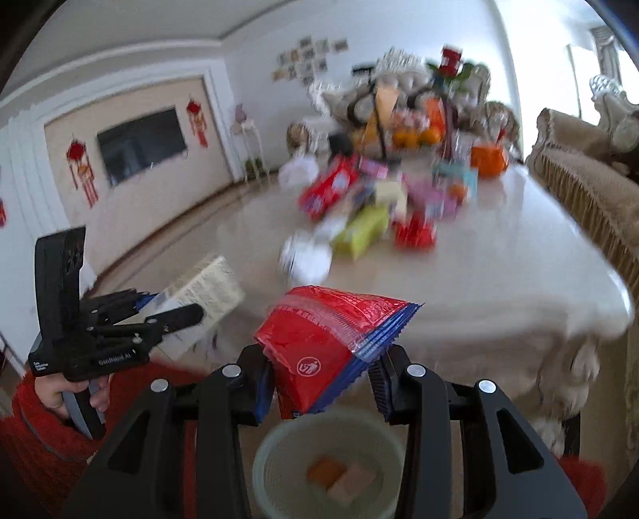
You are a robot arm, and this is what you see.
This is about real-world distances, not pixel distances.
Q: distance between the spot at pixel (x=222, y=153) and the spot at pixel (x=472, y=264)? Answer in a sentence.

The segment joining the spot at pixel (x=222, y=153) and the spot at pixel (x=472, y=264) has a length of 3.965 m.

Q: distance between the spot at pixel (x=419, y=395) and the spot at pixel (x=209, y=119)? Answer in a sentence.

The segment joining the spot at pixel (x=419, y=395) and the spot at pixel (x=209, y=119) has a length of 4.076 m.

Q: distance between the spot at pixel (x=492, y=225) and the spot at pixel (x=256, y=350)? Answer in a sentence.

The segment joining the spot at pixel (x=492, y=225) and the spot at pixel (x=256, y=350) has a length of 0.358 m.

